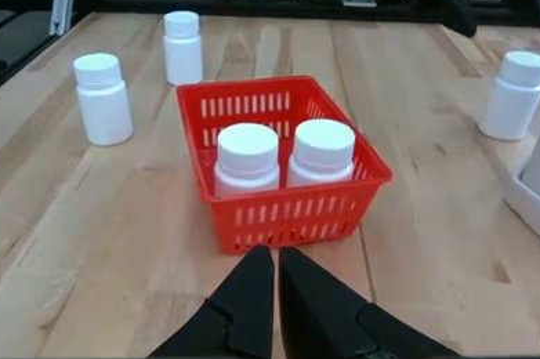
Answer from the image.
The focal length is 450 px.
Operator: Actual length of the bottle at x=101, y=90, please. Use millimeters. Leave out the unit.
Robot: 75
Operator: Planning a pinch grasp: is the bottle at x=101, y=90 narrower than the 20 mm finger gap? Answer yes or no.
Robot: No
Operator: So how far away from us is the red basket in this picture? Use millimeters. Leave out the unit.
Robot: 272
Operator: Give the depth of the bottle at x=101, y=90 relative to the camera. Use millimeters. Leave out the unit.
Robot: 363
